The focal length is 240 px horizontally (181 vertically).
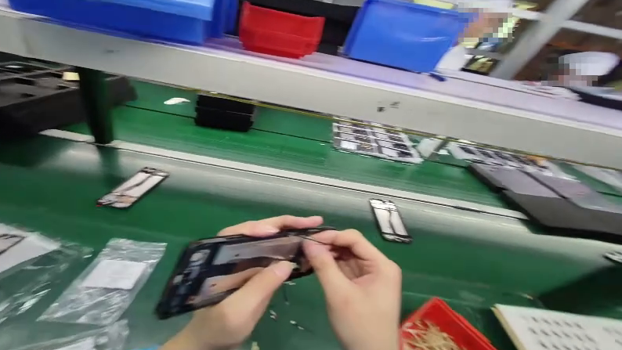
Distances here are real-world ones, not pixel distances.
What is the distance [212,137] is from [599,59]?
1903 mm

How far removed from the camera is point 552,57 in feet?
8.340

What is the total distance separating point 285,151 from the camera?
914 millimetres

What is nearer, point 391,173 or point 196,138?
point 196,138

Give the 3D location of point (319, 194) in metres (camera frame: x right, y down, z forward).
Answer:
(0.024, 0.070, 0.743)

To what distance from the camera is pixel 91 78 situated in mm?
518

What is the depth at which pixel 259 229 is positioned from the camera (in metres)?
0.211

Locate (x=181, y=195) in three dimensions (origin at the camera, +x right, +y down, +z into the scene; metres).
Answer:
(-0.333, 0.070, 0.627)

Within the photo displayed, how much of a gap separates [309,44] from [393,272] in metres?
0.358

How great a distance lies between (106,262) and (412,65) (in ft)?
2.468

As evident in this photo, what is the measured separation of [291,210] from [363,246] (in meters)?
0.422

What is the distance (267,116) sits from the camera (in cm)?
99.9

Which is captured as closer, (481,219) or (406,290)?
(406,290)

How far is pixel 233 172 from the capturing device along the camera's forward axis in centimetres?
75.1

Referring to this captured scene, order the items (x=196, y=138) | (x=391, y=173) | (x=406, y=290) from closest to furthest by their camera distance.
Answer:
(x=406, y=290)
(x=196, y=138)
(x=391, y=173)

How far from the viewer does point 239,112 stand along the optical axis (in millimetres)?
852

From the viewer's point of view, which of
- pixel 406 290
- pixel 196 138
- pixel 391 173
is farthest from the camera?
pixel 391 173

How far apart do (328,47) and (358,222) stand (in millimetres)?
575

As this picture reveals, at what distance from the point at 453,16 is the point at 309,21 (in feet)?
0.988

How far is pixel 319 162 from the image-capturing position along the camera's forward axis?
912mm

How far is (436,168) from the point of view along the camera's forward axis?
1.046m

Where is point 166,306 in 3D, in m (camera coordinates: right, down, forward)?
(-0.103, 0.122, 0.191)
